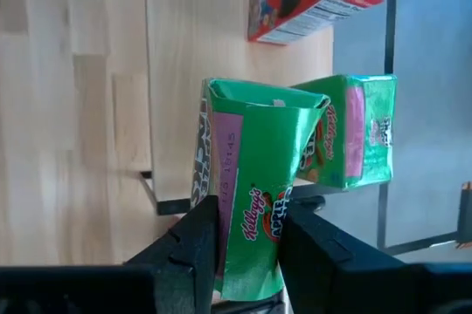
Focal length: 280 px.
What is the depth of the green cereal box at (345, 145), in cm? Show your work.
Physical span ≈ 6.8 cm
Endpoints: (345, 75), (345, 187)
Span in pixels = 187 - 75 = 112 px
Depth = focal length × physical span / span in pixels = 280 × 6.8 / 112 = 17.0 cm
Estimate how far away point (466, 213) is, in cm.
202.8
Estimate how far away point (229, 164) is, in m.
0.086
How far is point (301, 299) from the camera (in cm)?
7.6
